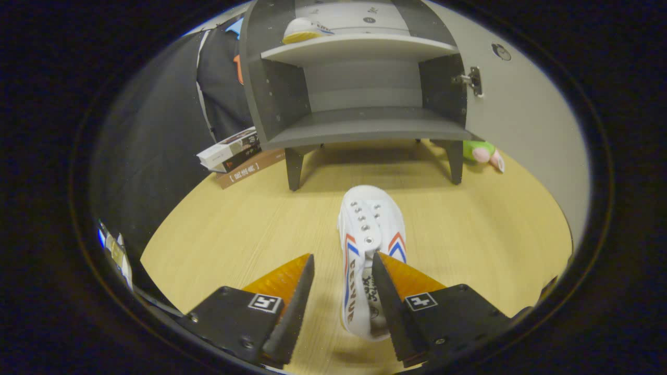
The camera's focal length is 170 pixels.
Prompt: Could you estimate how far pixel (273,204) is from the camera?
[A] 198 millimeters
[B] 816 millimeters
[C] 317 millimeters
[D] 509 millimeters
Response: C

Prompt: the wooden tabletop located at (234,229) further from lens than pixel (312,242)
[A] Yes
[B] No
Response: A

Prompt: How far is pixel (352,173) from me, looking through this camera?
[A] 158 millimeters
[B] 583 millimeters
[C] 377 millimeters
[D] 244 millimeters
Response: C

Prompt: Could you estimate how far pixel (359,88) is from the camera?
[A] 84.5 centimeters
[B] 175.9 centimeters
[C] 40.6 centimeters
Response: C

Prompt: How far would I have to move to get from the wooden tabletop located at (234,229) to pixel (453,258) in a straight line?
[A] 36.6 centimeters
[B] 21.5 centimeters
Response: A

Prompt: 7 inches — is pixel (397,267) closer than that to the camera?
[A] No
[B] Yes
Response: B

